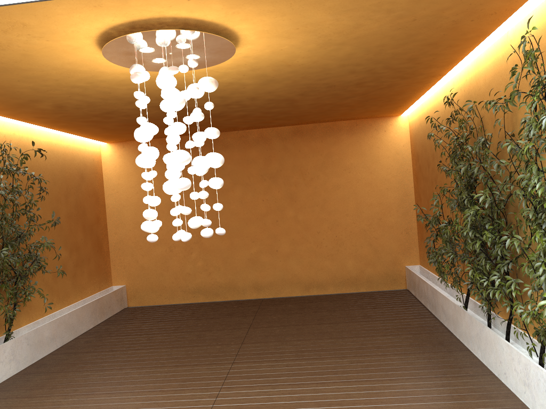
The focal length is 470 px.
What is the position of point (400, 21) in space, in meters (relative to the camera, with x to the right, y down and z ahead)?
(0.96, -1.38, 3.54)

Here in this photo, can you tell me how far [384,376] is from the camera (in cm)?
440

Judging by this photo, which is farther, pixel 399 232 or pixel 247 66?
pixel 399 232

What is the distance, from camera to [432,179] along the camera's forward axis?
22.5ft

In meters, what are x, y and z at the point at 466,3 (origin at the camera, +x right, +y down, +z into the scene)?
(1.35, -1.41, 3.30)

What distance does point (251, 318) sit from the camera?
7000 mm

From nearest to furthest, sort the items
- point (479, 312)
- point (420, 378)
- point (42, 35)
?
1. point (42, 35)
2. point (420, 378)
3. point (479, 312)

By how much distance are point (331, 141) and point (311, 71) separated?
11.7 feet

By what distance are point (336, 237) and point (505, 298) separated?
4176mm

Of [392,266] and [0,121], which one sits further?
[392,266]

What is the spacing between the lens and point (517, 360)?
373 cm

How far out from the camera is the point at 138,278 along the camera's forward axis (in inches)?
338

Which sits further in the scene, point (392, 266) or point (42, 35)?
point (392, 266)

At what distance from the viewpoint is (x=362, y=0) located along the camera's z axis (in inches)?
122

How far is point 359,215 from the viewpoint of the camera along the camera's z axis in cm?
823

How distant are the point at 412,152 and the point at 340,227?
5.81 feet

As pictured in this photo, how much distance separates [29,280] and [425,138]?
5720mm

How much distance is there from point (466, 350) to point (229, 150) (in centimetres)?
511

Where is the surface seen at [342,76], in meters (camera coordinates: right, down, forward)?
(0.75, -1.38, 5.08)

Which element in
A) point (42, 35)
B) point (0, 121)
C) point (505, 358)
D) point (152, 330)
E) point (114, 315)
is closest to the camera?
point (42, 35)

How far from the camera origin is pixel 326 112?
7.20 metres

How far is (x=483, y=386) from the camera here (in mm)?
4022

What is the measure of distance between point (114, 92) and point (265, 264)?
171 inches
